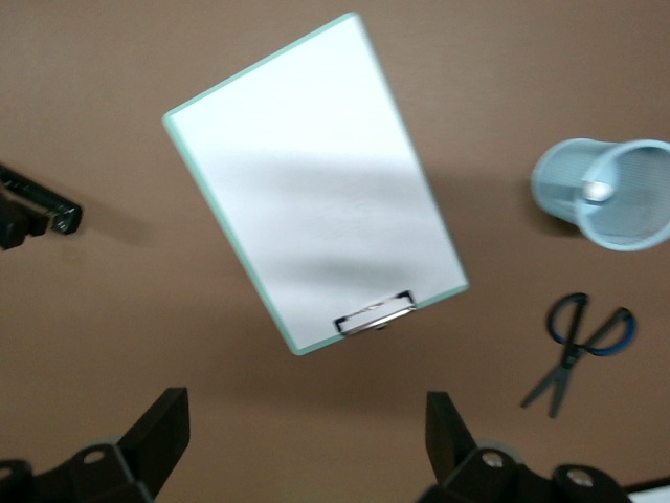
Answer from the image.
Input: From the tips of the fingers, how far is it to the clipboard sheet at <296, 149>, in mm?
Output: 310
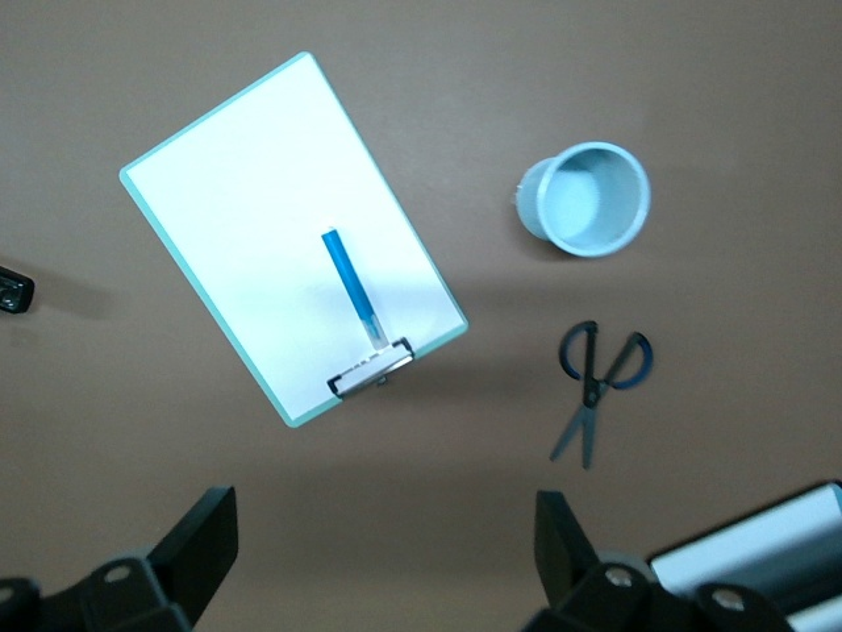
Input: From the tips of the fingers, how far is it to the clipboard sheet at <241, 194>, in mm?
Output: 416
